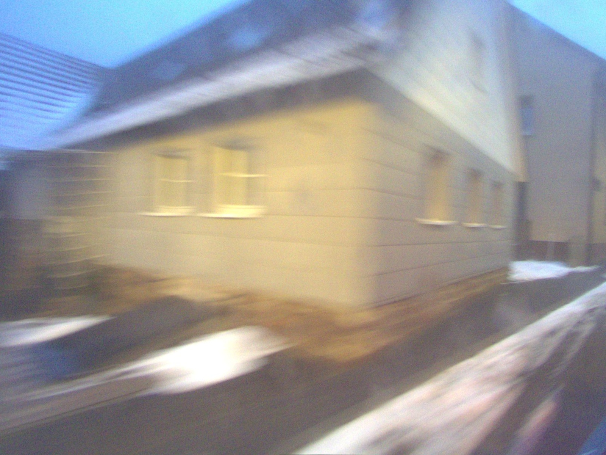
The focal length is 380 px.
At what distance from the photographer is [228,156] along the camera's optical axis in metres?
5.18

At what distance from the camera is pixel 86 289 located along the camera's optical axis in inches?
264

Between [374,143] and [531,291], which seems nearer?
[374,143]

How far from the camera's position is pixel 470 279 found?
643 cm

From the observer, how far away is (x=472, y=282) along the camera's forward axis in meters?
6.49

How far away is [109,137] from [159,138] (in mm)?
1772

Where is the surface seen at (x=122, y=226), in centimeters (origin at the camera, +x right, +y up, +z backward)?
(-315, 1, -675)

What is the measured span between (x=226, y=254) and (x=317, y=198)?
162 centimetres

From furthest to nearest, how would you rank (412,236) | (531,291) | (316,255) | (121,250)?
1. (531,291)
2. (121,250)
3. (412,236)
4. (316,255)

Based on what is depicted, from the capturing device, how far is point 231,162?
17.0 ft

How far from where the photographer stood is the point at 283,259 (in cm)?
423

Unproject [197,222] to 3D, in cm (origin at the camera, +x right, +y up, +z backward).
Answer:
(-145, 7, -526)

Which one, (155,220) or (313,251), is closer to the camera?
(313,251)

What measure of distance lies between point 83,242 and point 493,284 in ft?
26.2

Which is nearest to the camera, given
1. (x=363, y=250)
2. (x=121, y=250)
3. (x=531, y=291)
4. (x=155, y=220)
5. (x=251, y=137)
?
(x=363, y=250)

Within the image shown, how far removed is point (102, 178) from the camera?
7079mm

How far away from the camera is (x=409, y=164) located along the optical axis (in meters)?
4.21

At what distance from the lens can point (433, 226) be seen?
15.8ft

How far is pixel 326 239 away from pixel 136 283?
3.95m

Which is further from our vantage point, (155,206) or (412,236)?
(155,206)

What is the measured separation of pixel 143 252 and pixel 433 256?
451 cm

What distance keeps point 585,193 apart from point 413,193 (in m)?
11.7

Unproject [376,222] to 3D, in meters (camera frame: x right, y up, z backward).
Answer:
(0.74, 0.04, -3.70)
